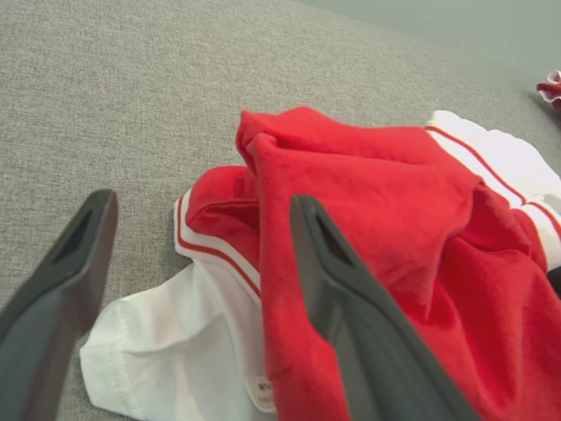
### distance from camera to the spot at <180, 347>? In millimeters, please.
about 171 millimeters

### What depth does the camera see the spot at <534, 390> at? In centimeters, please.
about 17.6 centimeters

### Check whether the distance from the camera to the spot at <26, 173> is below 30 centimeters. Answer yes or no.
yes

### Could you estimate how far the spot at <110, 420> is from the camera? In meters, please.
about 0.154 meters

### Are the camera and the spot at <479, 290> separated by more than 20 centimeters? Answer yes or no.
no

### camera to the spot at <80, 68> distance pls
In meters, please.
about 0.224 meters

